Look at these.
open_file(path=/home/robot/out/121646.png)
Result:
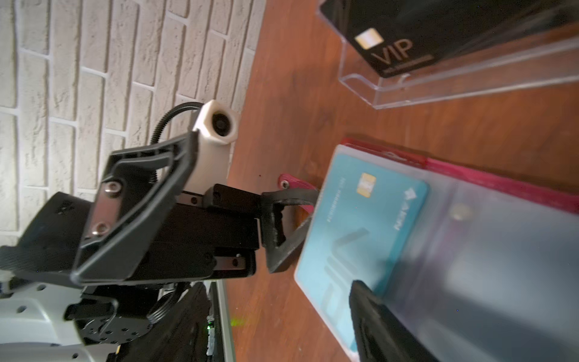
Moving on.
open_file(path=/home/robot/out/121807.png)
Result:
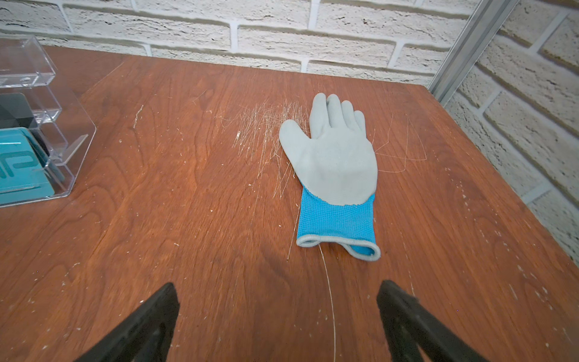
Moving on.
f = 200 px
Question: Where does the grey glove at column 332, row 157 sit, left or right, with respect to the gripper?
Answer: right

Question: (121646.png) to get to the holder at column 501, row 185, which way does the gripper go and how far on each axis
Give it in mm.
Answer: right 77, then up 54, then back 2

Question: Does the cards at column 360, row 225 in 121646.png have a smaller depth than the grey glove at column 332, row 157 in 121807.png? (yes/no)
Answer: yes

